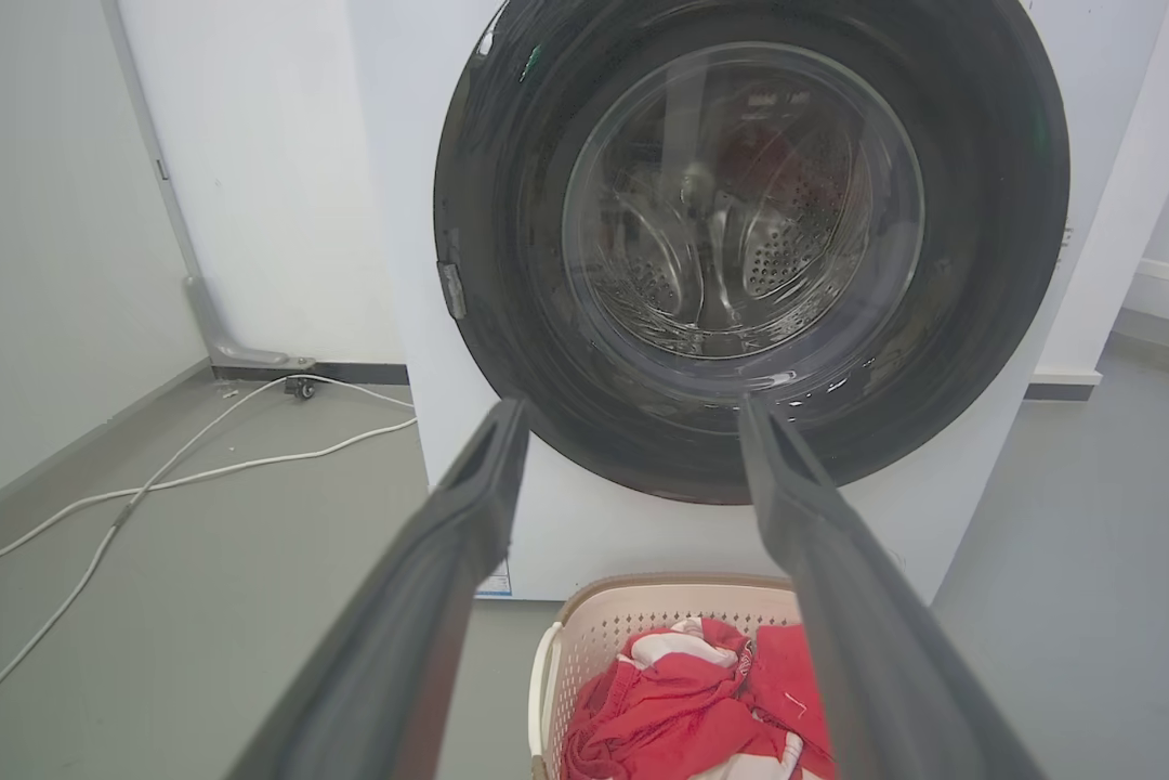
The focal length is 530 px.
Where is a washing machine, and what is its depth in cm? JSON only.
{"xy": [726, 193], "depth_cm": 47.5}
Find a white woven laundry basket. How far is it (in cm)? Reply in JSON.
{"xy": [625, 605], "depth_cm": 55.8}
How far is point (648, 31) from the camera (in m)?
0.369
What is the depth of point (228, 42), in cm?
87.6
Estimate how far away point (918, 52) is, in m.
0.362
